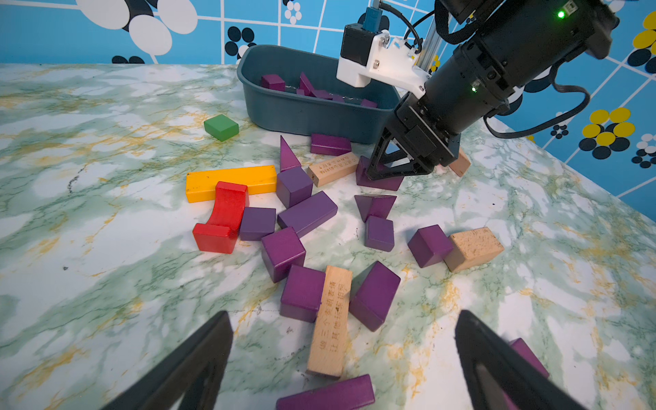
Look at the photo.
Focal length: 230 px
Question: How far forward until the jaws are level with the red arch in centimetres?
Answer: 12.9 centimeters

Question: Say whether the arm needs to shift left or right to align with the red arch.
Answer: left

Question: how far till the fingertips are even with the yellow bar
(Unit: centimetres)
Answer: 17.1 centimeters

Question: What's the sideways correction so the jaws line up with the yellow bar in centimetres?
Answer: left 12.0 centimeters

